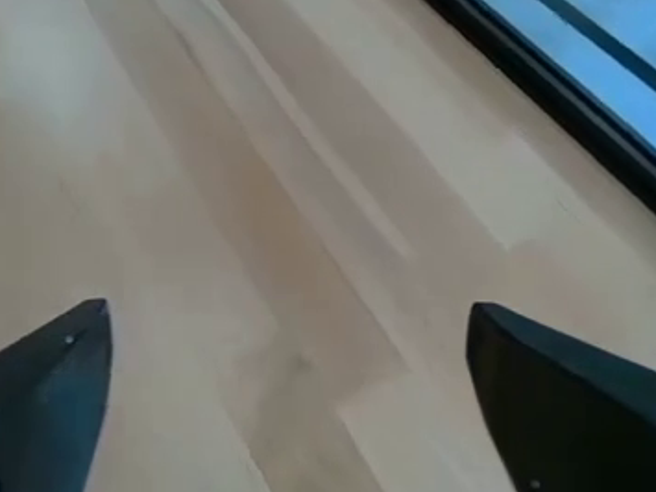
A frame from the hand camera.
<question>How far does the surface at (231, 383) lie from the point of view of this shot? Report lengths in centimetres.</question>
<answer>31 cm</answer>
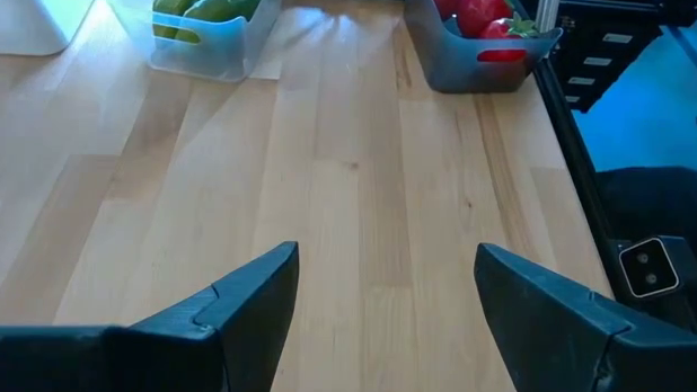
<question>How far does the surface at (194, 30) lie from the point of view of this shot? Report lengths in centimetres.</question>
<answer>36 cm</answer>
